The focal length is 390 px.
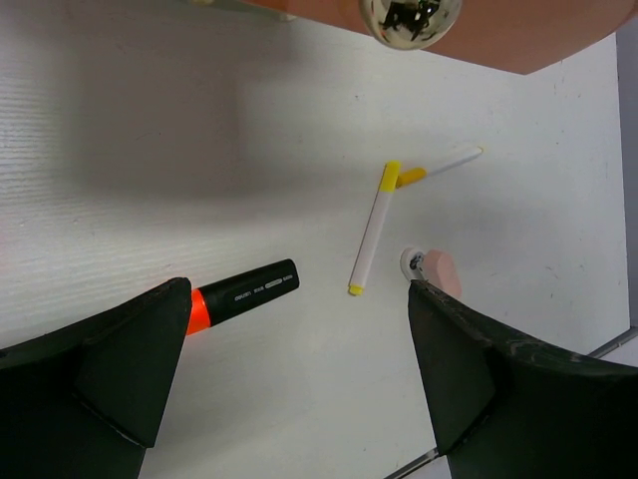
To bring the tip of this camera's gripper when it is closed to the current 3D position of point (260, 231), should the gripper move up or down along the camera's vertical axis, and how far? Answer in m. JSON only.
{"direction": "up", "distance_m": 0.026}

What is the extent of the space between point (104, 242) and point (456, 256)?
1.050ft

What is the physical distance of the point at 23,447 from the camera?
0.219 feet

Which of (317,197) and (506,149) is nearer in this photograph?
(317,197)

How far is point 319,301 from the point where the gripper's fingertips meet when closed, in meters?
0.169

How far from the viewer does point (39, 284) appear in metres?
0.218

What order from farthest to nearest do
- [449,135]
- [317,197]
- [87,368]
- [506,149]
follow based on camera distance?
[506,149] → [449,135] → [317,197] → [87,368]

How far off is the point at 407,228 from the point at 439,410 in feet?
0.870

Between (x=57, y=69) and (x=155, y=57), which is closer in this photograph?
(x=57, y=69)

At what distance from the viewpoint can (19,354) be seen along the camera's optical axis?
0.076 meters

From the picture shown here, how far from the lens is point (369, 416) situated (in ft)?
1.134

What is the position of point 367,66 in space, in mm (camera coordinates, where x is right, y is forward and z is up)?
(48, 337, 153)

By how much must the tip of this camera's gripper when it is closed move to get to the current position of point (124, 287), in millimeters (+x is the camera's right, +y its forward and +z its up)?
(-110, 91, -11)

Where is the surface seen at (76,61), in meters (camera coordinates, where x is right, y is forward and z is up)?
(-0.137, 0.225, 0.106)

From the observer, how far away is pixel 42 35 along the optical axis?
21.6 centimetres

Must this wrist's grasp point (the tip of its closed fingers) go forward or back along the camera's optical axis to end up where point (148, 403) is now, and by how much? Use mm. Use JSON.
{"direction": "back", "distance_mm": 36}

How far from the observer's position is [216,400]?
0.273 m

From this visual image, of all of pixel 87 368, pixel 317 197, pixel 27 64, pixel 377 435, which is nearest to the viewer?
pixel 87 368

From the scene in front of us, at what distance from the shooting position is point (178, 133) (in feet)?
0.839

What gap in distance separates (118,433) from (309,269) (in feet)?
0.725

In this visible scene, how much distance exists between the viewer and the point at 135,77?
24.1cm

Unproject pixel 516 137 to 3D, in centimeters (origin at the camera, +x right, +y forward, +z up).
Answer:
(24.0, 45.4, 12.4)

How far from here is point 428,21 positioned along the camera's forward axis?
8.3 centimetres

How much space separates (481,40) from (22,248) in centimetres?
24.3

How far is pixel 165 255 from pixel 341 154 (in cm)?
16.1

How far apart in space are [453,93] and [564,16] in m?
0.293

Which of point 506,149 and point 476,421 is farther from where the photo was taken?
point 506,149
